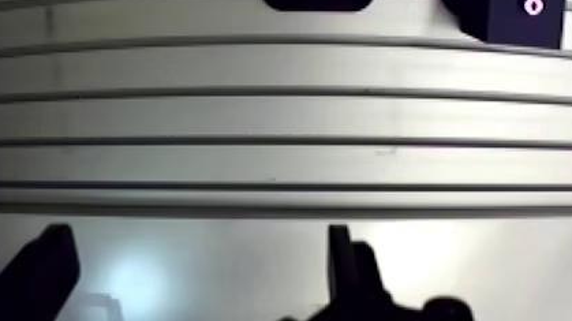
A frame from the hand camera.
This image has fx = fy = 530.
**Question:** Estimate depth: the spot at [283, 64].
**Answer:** 49.0cm

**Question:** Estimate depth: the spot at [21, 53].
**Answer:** 49.0cm

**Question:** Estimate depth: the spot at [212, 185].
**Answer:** 53.8cm

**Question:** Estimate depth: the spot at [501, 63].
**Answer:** 48.4cm

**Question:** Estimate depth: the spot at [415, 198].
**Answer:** 53.9cm

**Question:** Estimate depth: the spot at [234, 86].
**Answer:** 50.3cm

